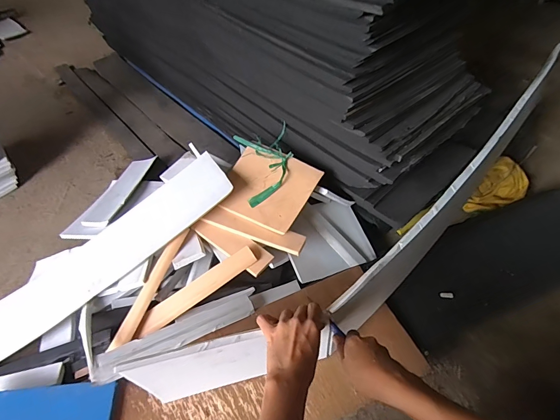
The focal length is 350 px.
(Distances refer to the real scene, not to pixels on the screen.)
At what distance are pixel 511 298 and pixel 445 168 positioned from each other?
1.044 feet

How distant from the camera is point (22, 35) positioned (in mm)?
1987

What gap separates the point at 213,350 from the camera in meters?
0.469

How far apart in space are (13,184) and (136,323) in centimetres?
74.4

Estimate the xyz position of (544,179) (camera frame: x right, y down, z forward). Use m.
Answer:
(0.804, -0.094, 1.095)

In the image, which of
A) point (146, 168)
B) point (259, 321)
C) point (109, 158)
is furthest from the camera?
point (109, 158)

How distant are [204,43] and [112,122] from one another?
553mm

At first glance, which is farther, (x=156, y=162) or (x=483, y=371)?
(x=156, y=162)

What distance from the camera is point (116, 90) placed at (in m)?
1.425

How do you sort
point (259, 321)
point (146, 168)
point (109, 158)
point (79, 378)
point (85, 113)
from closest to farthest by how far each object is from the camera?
point (259, 321) → point (79, 378) → point (146, 168) → point (109, 158) → point (85, 113)

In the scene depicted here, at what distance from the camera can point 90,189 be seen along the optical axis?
1.059 metres

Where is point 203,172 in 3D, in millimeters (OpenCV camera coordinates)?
(-173, -85, 786)

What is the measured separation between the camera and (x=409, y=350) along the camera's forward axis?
604 mm

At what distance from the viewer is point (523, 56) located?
5.156 feet

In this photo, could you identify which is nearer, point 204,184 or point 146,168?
point 204,184

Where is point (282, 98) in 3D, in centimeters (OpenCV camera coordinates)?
(0.3, -24.5, 77.4)

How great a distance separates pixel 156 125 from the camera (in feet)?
4.057

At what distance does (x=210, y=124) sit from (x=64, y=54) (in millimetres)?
1123

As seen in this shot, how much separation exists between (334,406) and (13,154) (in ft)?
4.245

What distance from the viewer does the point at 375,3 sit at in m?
0.486

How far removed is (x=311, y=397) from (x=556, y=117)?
106.6 centimetres

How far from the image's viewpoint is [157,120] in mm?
1254
